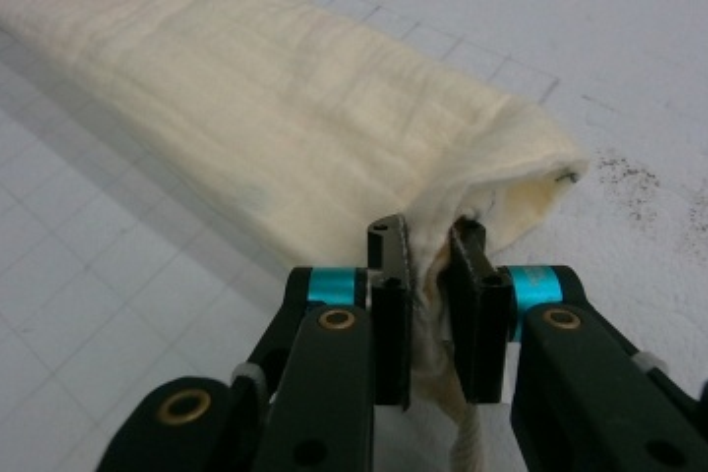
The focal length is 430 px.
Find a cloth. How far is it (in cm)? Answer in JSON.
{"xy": [317, 128], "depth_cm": 13.2}
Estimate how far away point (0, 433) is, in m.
0.104
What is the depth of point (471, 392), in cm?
8.0
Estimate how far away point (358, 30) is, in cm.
15.3
